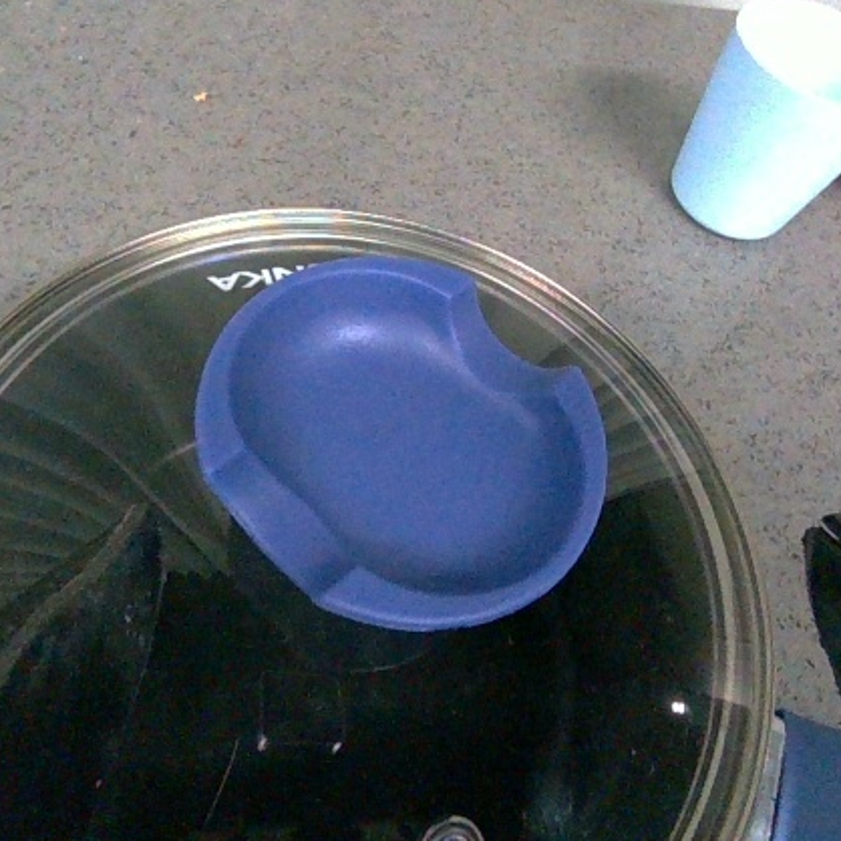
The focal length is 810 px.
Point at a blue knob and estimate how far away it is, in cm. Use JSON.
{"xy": [401, 445], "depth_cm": 12.1}
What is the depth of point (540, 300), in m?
0.202
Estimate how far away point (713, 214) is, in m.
0.360
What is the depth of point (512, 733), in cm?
18.7
